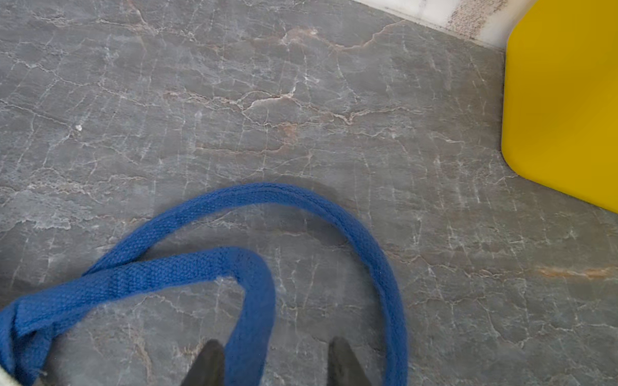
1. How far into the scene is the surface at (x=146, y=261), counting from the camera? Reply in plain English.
The range from the camera to the surface at (x=146, y=261) is 18.7 centimeters.
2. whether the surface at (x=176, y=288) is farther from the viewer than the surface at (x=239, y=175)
nope
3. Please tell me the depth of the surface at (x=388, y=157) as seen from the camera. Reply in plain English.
The distance between the lens and the surface at (x=388, y=157) is 26.1 centimeters.
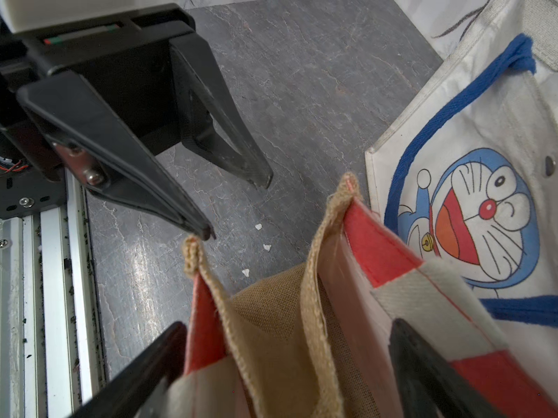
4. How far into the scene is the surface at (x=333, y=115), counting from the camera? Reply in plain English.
The range from the camera to the surface at (x=333, y=115) is 42.4 centimeters.
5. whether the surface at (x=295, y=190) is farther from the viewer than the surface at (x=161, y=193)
yep
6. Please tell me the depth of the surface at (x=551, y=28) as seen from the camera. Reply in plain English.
The distance between the lens and the surface at (x=551, y=28) is 17.8 centimeters.
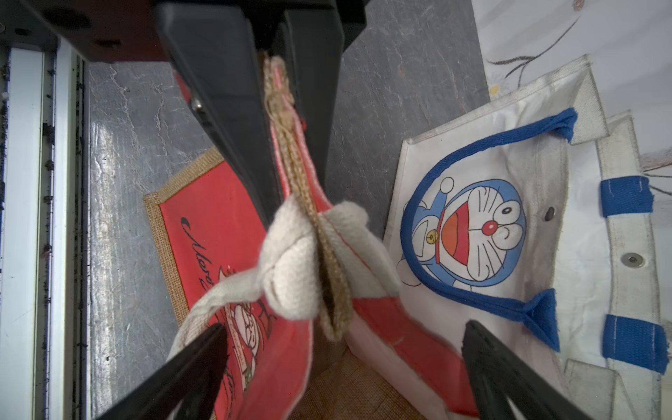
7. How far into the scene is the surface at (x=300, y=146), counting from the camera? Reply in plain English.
The range from the camera to the surface at (x=300, y=146) is 7.9 centimeters.
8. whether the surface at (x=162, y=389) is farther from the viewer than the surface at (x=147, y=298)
nope
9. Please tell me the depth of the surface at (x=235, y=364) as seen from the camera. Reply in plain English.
The distance between the lens and the surface at (x=235, y=364) is 17.7 centimeters.
